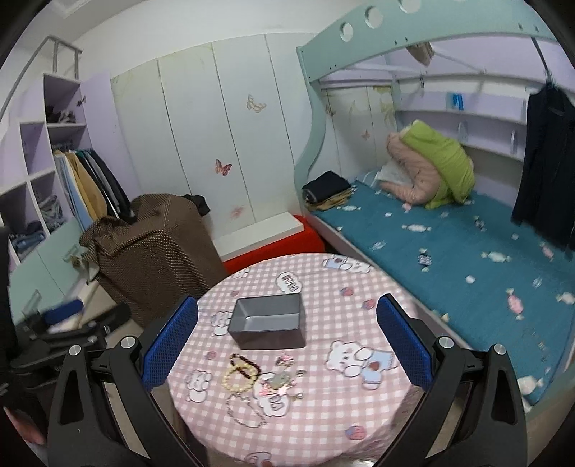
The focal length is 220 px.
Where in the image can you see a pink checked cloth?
[334,424]

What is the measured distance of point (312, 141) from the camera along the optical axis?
1.589 meters

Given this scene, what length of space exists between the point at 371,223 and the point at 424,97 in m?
1.288

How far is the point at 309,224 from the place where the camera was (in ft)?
5.552

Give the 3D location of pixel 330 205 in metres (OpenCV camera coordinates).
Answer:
(0.305, -0.201, 1.525)

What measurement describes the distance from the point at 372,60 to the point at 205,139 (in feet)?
5.122

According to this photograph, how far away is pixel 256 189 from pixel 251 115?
0.551 meters

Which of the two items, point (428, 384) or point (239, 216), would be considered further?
point (239, 216)

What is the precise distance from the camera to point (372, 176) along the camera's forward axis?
1.705 m

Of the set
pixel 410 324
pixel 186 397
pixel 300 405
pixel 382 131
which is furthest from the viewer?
pixel 382 131

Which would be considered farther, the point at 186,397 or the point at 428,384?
the point at 186,397

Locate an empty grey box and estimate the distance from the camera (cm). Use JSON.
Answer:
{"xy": [270, 322], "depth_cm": 47.2}

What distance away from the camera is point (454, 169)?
1061 mm

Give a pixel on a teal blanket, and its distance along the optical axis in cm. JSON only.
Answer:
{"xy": [449, 252], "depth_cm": 85.4}

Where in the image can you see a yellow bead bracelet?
(237,379)

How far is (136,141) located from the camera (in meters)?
1.173

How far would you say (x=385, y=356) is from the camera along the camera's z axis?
0.327m

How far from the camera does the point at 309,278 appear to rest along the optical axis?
572 millimetres

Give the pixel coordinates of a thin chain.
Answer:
[244,411]

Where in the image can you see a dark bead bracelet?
[245,364]

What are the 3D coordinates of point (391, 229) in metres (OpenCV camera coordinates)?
(0.582, -0.026, 1.148)

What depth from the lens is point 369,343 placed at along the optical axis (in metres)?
0.362

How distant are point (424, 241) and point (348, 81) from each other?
1394 mm
